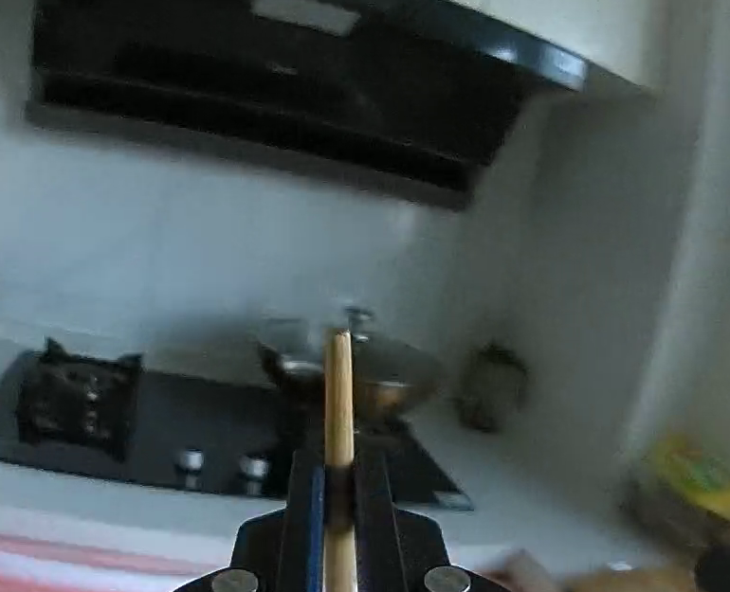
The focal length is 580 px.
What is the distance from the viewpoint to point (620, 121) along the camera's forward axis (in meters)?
1.036

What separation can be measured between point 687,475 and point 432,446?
0.473 metres

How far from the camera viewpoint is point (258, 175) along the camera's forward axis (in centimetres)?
113.8

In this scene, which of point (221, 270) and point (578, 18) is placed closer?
point (578, 18)

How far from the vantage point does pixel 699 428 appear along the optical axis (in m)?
0.915

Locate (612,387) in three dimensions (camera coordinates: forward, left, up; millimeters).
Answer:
(962, -440, -158)

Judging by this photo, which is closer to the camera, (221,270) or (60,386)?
(60,386)

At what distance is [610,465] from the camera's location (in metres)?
0.925

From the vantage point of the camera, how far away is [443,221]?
4.170ft

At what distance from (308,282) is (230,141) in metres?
0.340

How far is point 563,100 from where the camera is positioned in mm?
1227

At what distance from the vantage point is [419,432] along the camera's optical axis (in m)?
1.126

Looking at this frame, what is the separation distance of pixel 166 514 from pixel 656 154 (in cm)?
96.5

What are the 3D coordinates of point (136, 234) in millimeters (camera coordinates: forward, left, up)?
(1084, 447, 124)

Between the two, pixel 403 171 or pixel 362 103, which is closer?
pixel 362 103

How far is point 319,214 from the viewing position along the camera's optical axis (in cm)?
118.9

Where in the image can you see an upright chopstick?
(338,545)

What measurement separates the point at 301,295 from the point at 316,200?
198 mm
